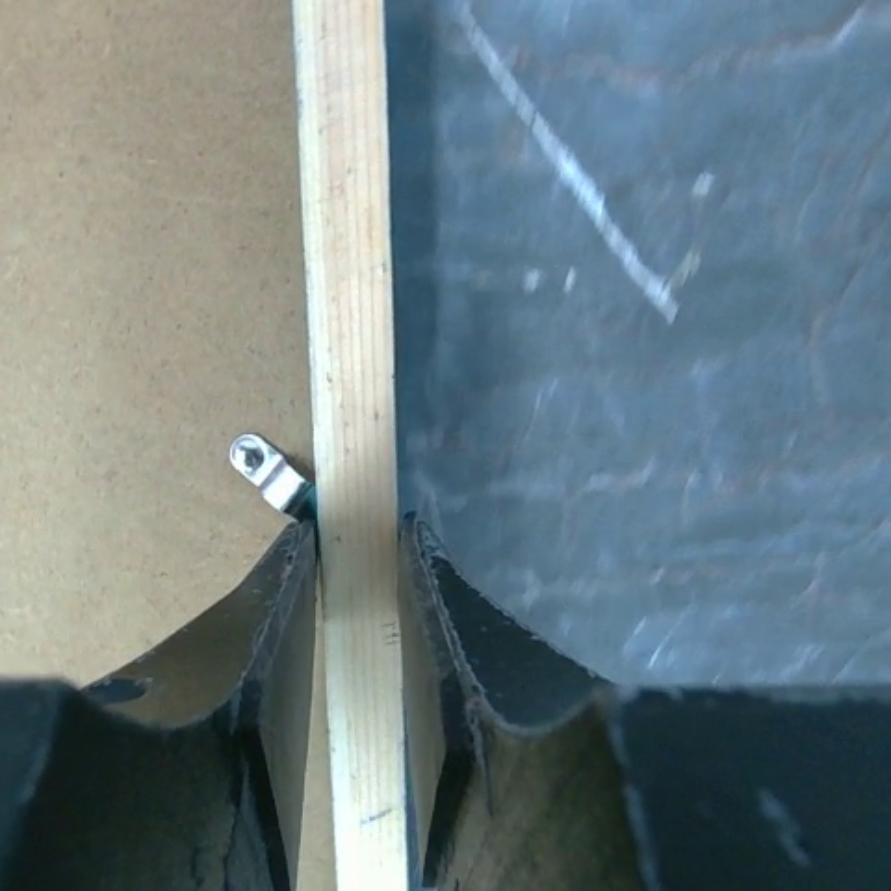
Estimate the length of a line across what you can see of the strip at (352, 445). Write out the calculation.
Physical size ~ 1.3 cm
Endpoints: (314, 447), (393, 443)
Apparent size = sqrt((393 - 314)**2 + (447 - 443)**2) = 79 px
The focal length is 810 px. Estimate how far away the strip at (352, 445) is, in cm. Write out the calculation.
Depth = focal length * physical size / apparent size = 810 * 1.3 / 79 = 13.3 cm
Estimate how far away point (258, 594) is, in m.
0.104
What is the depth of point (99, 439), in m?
0.143
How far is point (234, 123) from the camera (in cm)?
13.4
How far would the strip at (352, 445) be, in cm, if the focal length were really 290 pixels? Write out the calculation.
Depth = focal length * physical size / apparent size = 290 * 1.3 / 79 = 4.8 cm
